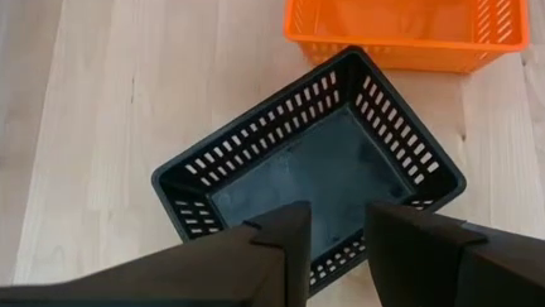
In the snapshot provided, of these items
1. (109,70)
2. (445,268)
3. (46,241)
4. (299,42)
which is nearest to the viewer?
(445,268)

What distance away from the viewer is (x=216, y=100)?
12.71 inches

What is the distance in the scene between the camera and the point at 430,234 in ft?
0.234

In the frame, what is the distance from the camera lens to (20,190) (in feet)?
1.051

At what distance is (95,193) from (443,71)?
27.9cm

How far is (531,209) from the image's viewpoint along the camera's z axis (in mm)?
269

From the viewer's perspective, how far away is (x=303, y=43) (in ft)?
0.898

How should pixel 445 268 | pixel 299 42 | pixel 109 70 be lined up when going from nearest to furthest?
1. pixel 445 268
2. pixel 299 42
3. pixel 109 70

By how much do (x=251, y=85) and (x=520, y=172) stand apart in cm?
20.8

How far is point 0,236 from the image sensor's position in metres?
0.310

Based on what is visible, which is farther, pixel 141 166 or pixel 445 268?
pixel 141 166

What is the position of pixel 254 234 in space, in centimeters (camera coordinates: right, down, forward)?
(-0.3, 1.4, 7.3)

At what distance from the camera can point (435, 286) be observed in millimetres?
69

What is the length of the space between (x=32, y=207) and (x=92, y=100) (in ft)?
0.305

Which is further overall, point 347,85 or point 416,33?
point 416,33

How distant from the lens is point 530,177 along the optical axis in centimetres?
27.6

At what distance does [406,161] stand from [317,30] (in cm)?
13.2

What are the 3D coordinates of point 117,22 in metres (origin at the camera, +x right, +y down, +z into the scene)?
(-0.131, -0.112, 0.356)

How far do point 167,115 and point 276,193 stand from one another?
0.354ft

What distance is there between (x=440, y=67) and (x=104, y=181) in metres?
0.265

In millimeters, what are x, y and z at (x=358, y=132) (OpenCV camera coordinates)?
(64, -16, 300)

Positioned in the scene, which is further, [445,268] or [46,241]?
[46,241]

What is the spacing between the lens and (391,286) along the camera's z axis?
0.286 ft
